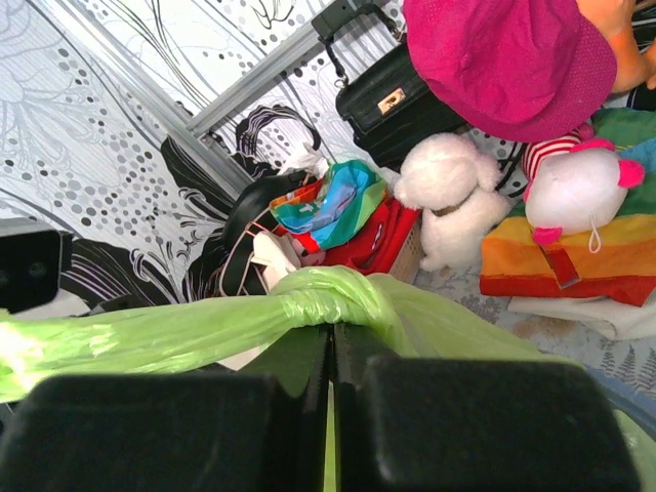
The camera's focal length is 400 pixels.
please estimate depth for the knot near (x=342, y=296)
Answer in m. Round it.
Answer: 0.12
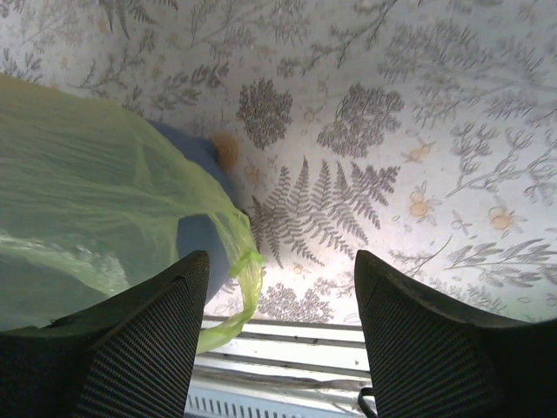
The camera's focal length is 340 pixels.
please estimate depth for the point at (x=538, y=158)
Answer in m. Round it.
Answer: 0.23
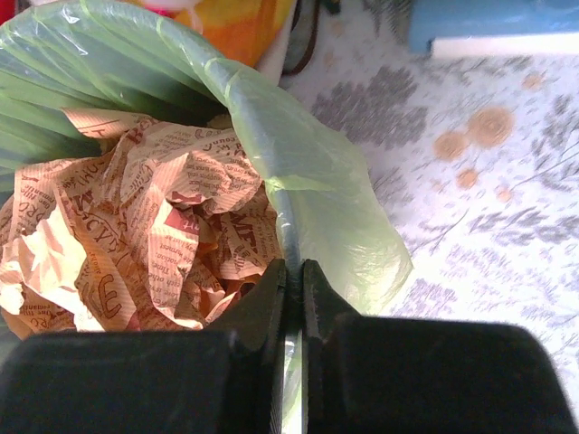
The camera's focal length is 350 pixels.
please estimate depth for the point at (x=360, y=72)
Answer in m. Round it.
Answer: 0.40
